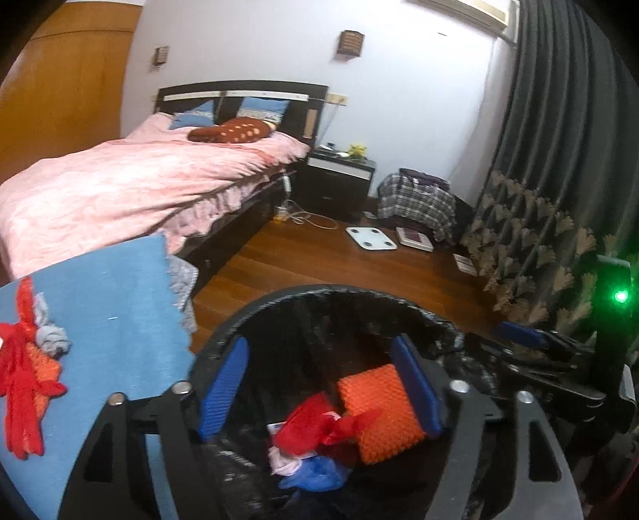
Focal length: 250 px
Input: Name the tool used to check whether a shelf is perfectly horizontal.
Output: A spirit level
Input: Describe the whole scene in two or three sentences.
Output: A bedroom with a wooden floor has a bed with pink bedding against a white wall and a dark patterned curtain on the right. In the foreground, black gripper parts with blue pads are over a bin lined with black plastic that holds red, orange and blue scraps. To the left is a blue-covered surface with more red, orange and grey scraps on it.
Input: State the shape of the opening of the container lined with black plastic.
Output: The opening is round.
Input: For my depth test, please say which of the black bag located at 340,294 and the red scrap located at 316,429 is the farther object.
Output: That would be the black bag.
Input: Tell me the distance from the camera to point 130,209.
Output: 20.8 in.
Input: is the camera less than 160 in away from point 310,219
Answer yes or no.
Output: yes
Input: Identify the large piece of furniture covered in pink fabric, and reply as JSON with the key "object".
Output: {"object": "bed"}
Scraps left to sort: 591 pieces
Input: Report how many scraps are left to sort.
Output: 591 pieces
